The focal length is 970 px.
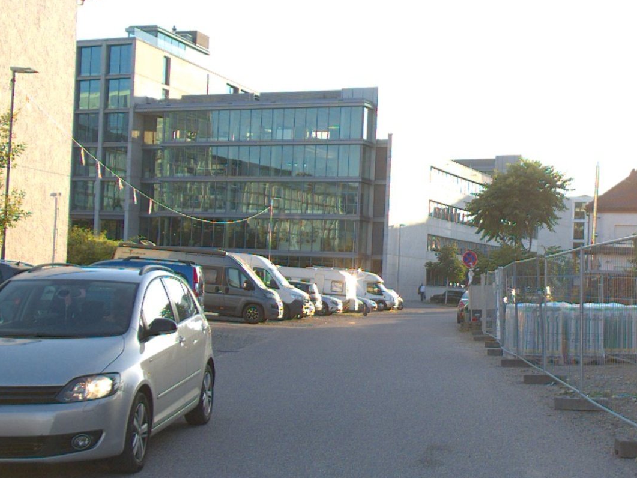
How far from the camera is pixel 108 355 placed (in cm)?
775

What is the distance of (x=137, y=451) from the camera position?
790 cm

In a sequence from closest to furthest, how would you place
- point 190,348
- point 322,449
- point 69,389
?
point 69,389 < point 322,449 < point 190,348

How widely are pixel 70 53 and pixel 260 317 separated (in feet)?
37.6

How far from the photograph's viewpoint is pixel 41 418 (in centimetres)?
739

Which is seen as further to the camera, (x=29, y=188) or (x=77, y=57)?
(x=77, y=57)

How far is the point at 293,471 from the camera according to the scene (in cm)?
788

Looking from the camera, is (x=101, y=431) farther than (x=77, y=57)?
No

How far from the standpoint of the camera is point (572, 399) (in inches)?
466

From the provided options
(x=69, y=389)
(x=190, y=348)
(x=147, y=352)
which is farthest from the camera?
(x=190, y=348)

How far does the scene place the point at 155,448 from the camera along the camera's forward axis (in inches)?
322

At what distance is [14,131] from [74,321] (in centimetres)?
1995

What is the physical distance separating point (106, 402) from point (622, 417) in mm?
6280

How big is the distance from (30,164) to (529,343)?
1641 cm

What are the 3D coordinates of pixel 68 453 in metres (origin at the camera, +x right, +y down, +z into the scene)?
(-1.83, 1.51, 7.37)

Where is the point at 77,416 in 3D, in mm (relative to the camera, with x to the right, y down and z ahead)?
(-1785, 1265, 7441)

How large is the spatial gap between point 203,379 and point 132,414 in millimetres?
2250

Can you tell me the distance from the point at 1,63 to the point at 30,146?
2.41m

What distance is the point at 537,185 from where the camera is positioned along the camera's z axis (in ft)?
121

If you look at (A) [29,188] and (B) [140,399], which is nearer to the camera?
(B) [140,399]

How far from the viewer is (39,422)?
7.39 m

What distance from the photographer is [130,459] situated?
309 inches

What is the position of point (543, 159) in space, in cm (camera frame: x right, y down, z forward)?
(896, -304, 3805)
